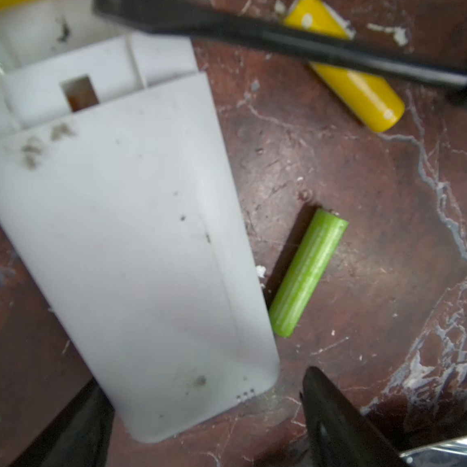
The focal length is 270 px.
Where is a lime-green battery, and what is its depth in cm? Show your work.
Pixel: (308, 271)
Endpoints: (289, 265), (319, 281)
Size in pixels = √((319 - 289)² + (281 - 265)²) = 34 px
Real size ≈ 1.1 cm
Distance from the camera = focal length · real size / size in pixels = 270 · 1.1 / 34 = 8.7 cm
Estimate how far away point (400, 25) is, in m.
0.082
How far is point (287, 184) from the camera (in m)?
0.089
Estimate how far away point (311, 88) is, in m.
0.082
